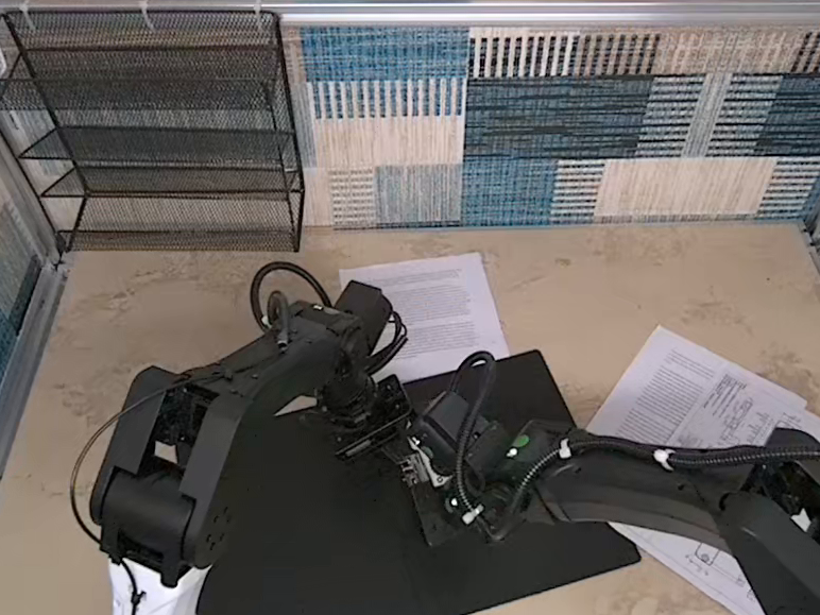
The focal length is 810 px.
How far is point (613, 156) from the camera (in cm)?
118.8
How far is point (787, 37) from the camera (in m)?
1.032
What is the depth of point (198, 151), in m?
1.151
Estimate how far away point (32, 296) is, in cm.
122.2
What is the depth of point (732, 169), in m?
1.200
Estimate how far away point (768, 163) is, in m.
1.192
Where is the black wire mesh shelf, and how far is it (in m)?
(134, 131), 1.126 m
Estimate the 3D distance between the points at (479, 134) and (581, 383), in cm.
38.1
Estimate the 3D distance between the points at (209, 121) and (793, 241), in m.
0.886
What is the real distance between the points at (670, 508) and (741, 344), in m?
0.613
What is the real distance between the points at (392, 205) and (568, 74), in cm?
32.9
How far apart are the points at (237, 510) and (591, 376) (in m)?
0.591
